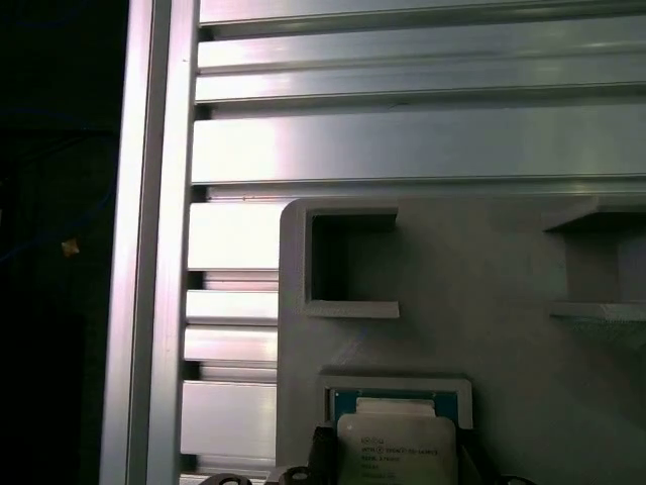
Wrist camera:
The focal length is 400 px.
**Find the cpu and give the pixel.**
(x=396, y=449)

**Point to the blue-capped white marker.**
No blue-capped white marker in view.

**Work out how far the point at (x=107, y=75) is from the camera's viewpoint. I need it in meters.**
About 1.192 m.

